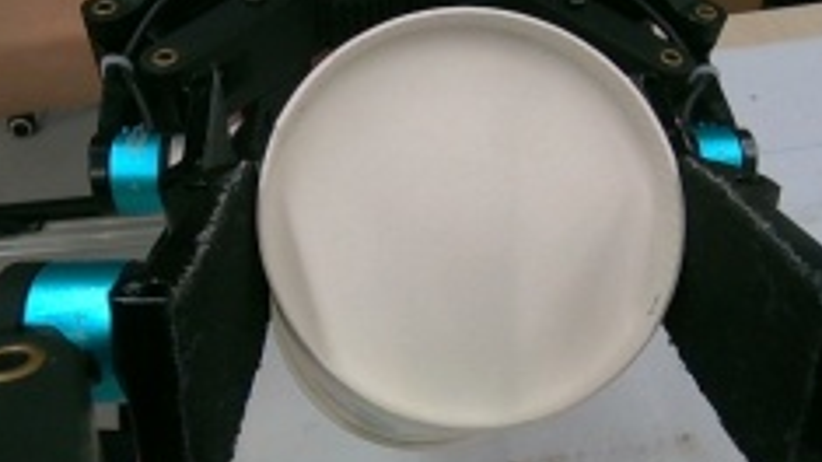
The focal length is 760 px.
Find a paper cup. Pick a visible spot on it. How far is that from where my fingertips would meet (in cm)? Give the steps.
Where the fingertips would meet: at (465, 302), depth ~ 11.2 cm
Paper cup: at (470, 215), depth ~ 9.9 cm
Ahead = object depth - fingertip depth = 9.9 - 11.2 = -1.3 cm
Right of the fingertips ~ 0.0 cm
Down from the fingertips ~ -1.2 cm
Straight-line distance = sqrt(ahead**2 + right**2 + down**2) = sqrt((-1.3)**2 + 0.0**2 + (-1.2)**2) = 1.8 cm
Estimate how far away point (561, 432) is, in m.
0.310
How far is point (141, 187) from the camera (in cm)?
14.0
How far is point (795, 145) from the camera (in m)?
0.445
